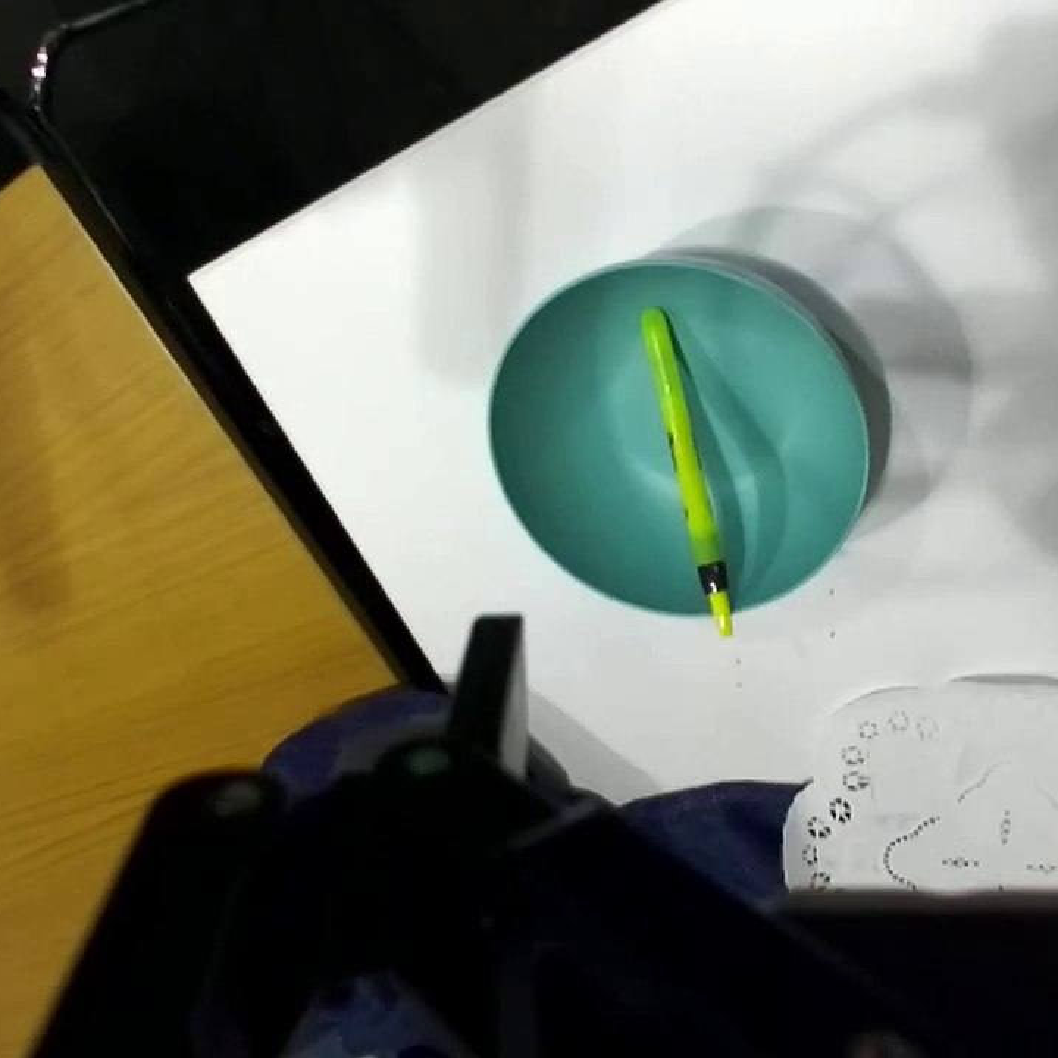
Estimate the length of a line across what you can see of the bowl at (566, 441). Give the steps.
Real span: about 18.8 cm
Edges: (493, 458), (887, 409)
Apparent span = sqrt((887 - 493)^2 + (458 - 409)^2) = 397 px
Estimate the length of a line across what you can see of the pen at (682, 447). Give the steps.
Real span: about 15.8 cm
Edges: (650, 307), (726, 635)
Apparent span = sqrt((726 - 650)^2 + (635 - 307)^2) = 337 px
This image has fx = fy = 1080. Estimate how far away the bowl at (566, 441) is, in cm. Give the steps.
Distance from the camera = focal length * real span / apparent span = 1080 * 18.8 / 397 = 51.1 cm
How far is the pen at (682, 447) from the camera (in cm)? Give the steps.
Distance from the camera = focal length * real span / apparent span = 1080 * 15.8 / 337 = 50.6 cm
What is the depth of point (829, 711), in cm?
59.2
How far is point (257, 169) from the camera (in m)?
1.49
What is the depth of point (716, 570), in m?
0.51
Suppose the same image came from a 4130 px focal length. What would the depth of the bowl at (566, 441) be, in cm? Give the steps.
Distance from the camera = focal length * real span / apparent span = 4130 * 18.8 / 397 = 195.6 cm
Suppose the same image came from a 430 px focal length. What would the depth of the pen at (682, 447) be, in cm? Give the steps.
Distance from the camera = focal length * real span / apparent span = 430 * 15.8 / 337 = 20.2 cm
